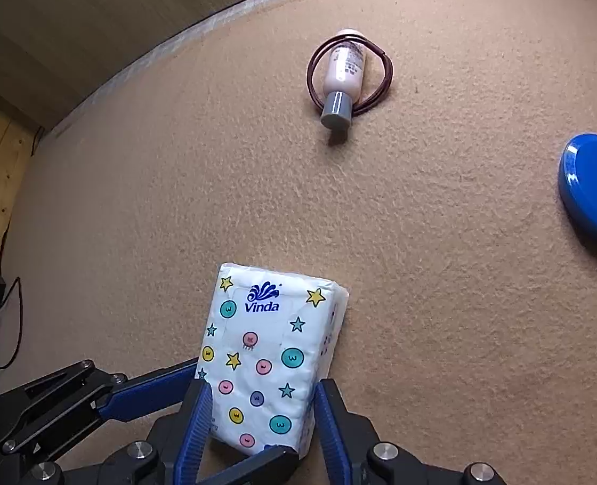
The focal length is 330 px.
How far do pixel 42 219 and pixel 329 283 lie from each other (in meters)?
0.444

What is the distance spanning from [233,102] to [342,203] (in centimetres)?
12.5

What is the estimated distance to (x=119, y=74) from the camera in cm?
39.3

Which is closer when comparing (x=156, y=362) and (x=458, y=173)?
(x=458, y=173)

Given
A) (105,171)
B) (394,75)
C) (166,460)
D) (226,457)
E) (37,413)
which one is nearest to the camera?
(166,460)

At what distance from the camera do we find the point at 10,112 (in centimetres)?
47.9

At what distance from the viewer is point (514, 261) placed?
113 millimetres

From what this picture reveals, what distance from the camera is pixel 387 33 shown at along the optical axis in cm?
18.1

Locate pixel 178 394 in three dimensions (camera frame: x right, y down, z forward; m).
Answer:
(-0.053, 0.066, 0.127)

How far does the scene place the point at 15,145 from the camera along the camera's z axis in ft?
1.660

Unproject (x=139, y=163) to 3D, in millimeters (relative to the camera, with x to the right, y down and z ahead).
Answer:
(-135, -74, 259)

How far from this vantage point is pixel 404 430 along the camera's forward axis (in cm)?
11.0

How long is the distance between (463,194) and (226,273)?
10.7 cm

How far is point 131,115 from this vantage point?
305 mm

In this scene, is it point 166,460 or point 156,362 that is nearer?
point 166,460

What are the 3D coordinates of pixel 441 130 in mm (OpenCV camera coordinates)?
(70, -57, 145)

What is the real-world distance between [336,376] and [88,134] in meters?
0.426

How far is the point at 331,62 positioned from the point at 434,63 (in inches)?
2.33

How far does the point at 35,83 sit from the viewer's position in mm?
397

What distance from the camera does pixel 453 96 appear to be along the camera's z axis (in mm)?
148

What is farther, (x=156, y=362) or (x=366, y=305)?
(x=156, y=362)

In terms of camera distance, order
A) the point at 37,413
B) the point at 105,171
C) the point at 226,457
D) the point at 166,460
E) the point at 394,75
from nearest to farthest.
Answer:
the point at 166,460 → the point at 37,413 → the point at 226,457 → the point at 394,75 → the point at 105,171

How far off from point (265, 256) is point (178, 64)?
0.257m
